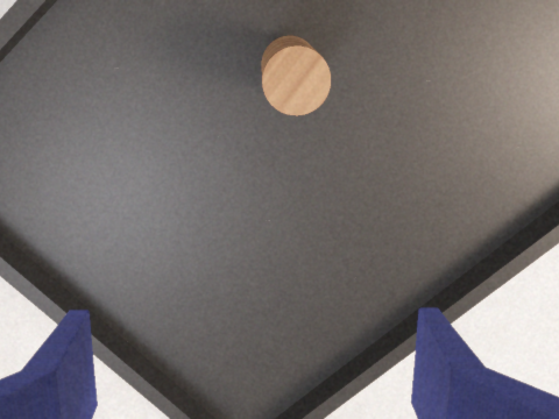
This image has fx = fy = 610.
Q: Looking at this photo, what's the depth of the tray near (260, 203)? A rough figure will do. Say it as you would aloud.
A: two hundred ninety-three millimetres
Q: Estimate depth: the cylinder near (295, 76). A rough figure will do. Say it as you would aloud.
A: two hundred twenty millimetres
Q: From this vantage point, how far off is the spot at (495, 353)? A rough figure will do. Say it as you would aloud.
A: three hundred twenty-nine millimetres
Q: How far is the tray near (260, 203) to the cylinder near (295, 76)? A rough figure will do. Say it as you would aloud.
A: eighty-seven millimetres
Q: What is the distance between the camera and the spot at (493, 265)? A rough figure will do. Say it as you would aloud.
A: two hundred ninety-seven millimetres
Q: How far is the spot at (410, 91) from where the picture was taken? A rough figure will do. Say it as you would aloud.
A: two hundred seventy-seven millimetres
Q: Which sits further from the lens, the spot at (212, 389) or the spot at (210, 73)?
A: the spot at (212, 389)
